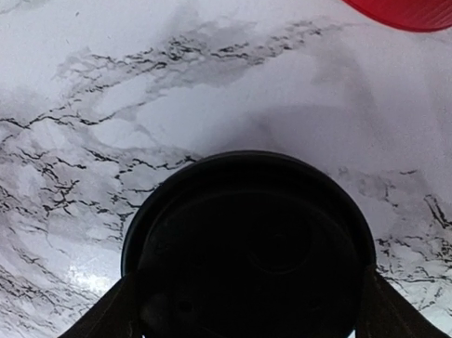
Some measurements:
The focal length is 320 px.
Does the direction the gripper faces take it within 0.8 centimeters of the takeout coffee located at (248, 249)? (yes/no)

no

